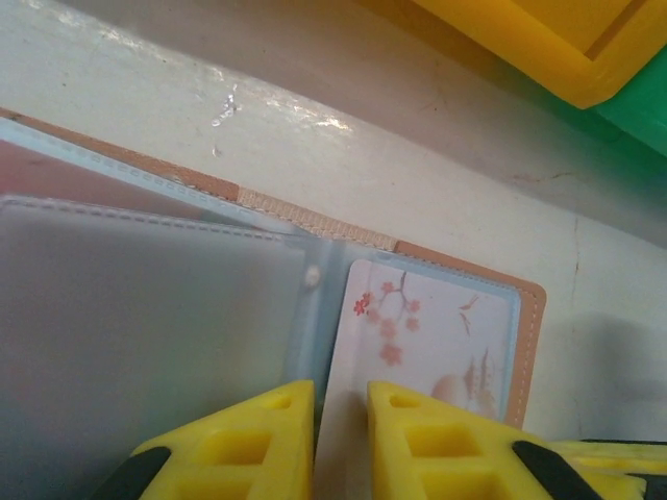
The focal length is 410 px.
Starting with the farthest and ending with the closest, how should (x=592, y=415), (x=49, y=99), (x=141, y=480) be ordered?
(x=592, y=415)
(x=49, y=99)
(x=141, y=480)

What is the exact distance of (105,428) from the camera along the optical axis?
0.246ft

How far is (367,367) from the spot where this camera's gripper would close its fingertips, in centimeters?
1.2

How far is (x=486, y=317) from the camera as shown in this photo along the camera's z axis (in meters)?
0.122

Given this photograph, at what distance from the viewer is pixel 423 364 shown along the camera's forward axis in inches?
4.30

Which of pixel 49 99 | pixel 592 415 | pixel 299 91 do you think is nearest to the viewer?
pixel 49 99

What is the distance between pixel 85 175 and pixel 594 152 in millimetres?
174

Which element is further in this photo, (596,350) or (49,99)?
(596,350)

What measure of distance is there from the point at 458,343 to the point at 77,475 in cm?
9.3

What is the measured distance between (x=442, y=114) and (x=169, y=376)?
0.103 metres

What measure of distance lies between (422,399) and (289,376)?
30 mm

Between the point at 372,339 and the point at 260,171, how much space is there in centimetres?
4.9

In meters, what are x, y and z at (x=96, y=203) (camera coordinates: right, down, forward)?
(-0.045, -0.009, 0.076)

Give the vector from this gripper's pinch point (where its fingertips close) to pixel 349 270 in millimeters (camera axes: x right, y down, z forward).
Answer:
(2, -30, 9)

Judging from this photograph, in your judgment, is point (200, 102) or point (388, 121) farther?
point (388, 121)

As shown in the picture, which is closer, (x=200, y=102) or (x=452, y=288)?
(x=200, y=102)

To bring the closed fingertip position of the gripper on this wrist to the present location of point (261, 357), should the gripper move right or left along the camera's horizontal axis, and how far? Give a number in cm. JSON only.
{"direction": "left", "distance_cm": 1.8}

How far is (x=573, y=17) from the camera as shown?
0.096 metres

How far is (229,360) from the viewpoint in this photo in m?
0.086

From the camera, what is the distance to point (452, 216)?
123 millimetres

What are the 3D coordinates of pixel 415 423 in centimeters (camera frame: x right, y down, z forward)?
(1.4, 3.0, 7.1)

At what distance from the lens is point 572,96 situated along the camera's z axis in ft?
0.363

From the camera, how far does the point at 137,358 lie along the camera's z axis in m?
0.078

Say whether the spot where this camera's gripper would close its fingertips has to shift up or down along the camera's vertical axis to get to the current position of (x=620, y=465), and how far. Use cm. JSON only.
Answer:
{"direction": "down", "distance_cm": 1.9}

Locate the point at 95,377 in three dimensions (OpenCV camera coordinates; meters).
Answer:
(-0.044, 0.023, 0.074)

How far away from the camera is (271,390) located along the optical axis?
8.6cm

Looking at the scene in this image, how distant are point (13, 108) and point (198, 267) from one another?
4.4 centimetres
